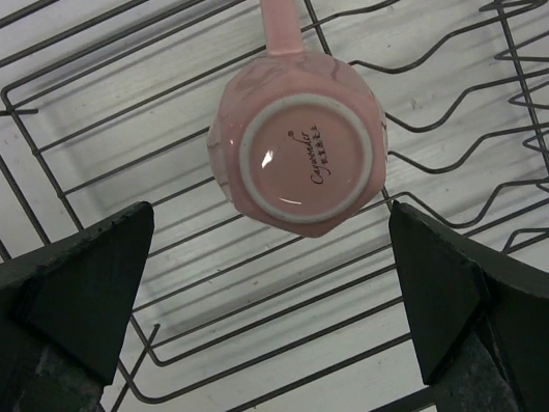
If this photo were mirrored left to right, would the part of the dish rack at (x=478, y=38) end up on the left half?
Yes.

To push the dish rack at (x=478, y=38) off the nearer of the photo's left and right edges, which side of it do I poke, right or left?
Left.

